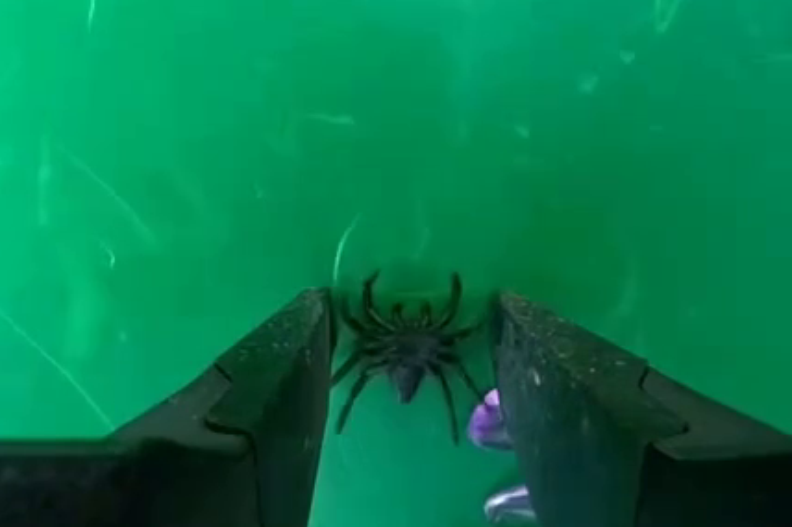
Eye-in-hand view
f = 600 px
Prompt: Sideways move to line up with the black spider seen at <404, 348>, please.
Response: Left by 2 mm

Prompt: In the picture from the camera on the wrist, what's the up/down difference between the black spider seen at <404, 348> and the gripper's direction line?
Response: Down by 3 mm

Prompt: Work out how far the black spider seen at <404, 348> is from the camera's viewpoint.
Response: 104 mm

